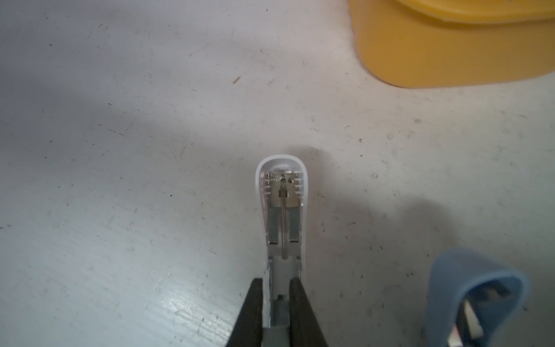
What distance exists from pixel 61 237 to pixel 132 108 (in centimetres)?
10.3

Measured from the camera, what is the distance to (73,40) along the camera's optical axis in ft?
0.65

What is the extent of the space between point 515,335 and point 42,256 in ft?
0.97

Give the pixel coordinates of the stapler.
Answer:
(282,206)

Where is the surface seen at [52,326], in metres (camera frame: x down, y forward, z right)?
(0.093, 0.133, -0.146)

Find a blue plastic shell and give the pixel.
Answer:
[474,292]

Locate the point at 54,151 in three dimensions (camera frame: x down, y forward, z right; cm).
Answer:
(-1.7, 16.7, -18.4)

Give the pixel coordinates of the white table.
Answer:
(112, 150)

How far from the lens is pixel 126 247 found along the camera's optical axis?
0.462ft

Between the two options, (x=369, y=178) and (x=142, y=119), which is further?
(x=142, y=119)

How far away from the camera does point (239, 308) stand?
124 millimetres

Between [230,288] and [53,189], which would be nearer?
[230,288]

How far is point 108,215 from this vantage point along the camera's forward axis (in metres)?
0.15

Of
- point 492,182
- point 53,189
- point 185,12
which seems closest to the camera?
point 492,182

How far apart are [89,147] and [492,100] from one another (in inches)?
11.84

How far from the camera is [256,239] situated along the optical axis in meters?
0.13

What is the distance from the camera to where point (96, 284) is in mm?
137

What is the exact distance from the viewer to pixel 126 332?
128 mm

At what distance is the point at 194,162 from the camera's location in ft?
0.50

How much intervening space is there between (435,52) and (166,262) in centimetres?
19.7
